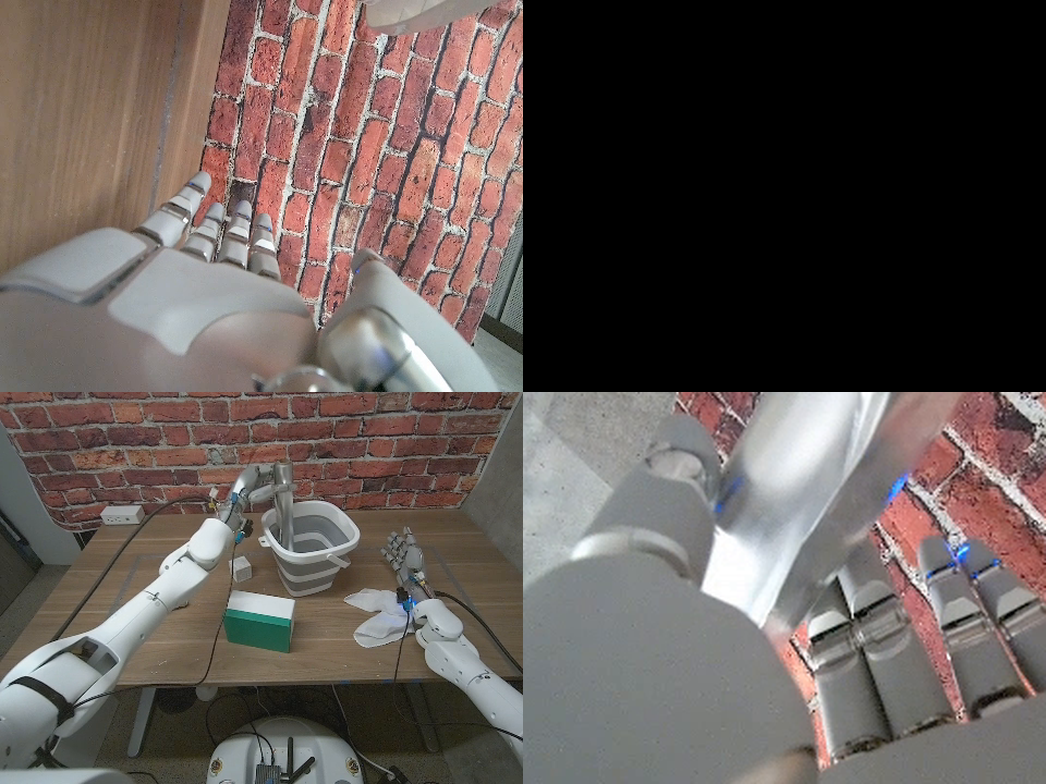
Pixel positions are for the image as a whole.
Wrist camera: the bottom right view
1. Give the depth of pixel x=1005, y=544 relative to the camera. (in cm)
43.7
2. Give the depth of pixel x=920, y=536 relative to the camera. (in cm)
51.8
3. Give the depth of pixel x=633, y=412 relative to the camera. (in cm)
94.6
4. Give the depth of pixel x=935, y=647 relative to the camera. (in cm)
48.1
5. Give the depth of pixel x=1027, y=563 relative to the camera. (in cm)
41.7
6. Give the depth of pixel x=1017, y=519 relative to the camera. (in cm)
43.7
